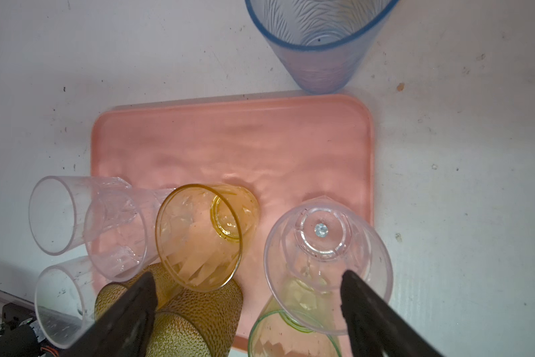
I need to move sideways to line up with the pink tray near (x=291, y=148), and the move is 5.0 cm to the right.
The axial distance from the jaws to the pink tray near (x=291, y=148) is 16.9 cm.
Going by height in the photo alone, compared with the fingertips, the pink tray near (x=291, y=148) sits higher.
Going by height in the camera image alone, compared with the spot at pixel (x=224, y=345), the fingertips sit higher.
